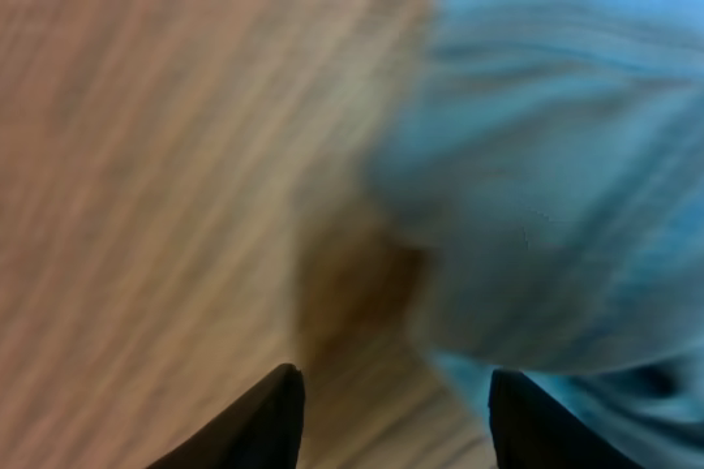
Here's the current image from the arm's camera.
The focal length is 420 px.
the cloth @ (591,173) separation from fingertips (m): 0.065
